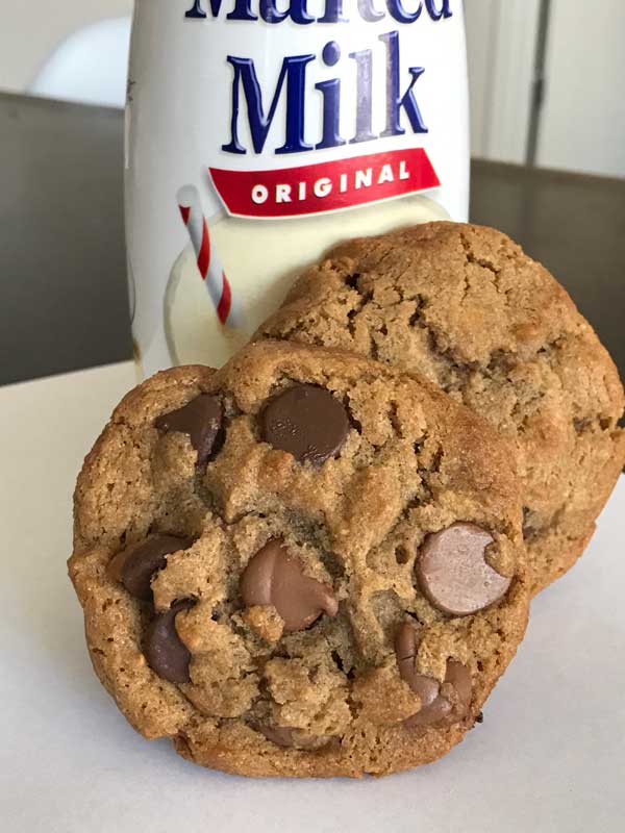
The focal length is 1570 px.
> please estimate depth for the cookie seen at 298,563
252 millimeters
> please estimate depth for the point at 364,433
258 millimeters
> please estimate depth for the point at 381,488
254 millimeters
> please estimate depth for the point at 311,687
250 millimeters
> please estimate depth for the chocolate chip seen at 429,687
250 millimeters
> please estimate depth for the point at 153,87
301 millimeters
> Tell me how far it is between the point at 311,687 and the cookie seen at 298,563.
20 millimeters
